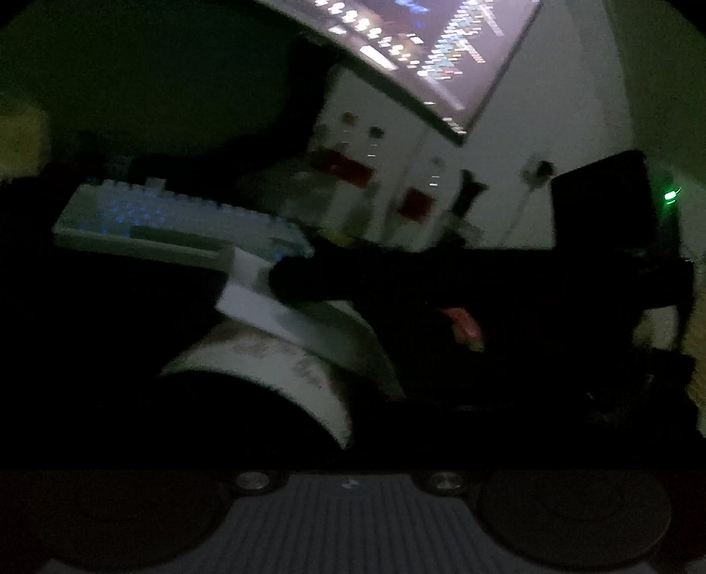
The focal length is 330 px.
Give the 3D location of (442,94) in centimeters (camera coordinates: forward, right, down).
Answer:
(36.3, 13.0, -26.9)

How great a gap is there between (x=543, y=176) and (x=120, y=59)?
1.268 meters

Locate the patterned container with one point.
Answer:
(282,366)

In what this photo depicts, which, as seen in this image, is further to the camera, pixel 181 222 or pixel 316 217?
pixel 316 217

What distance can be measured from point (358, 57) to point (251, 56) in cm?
25.3

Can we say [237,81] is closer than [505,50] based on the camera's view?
No

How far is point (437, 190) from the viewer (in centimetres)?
64.2

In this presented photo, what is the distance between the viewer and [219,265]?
303 mm

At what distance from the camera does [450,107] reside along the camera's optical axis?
15.02 inches

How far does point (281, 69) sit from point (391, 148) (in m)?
0.299

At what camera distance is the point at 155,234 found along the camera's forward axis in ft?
0.875

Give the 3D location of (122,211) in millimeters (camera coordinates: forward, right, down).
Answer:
(265, -226, -85)

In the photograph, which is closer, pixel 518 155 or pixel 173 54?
pixel 173 54

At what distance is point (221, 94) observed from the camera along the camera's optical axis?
0.436m

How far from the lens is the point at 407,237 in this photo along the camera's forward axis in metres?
0.687

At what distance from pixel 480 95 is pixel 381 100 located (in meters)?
0.251

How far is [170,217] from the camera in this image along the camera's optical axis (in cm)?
30.1

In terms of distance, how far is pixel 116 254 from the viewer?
24.0 cm
